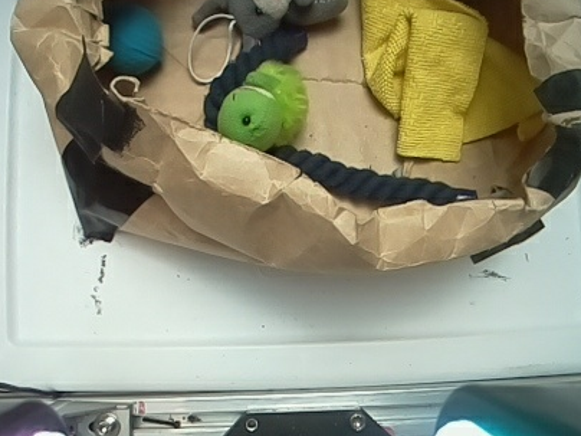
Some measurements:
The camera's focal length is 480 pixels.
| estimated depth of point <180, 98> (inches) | 11.7 |
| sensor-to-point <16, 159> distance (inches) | 11.1 |
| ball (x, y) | <138, 38> |
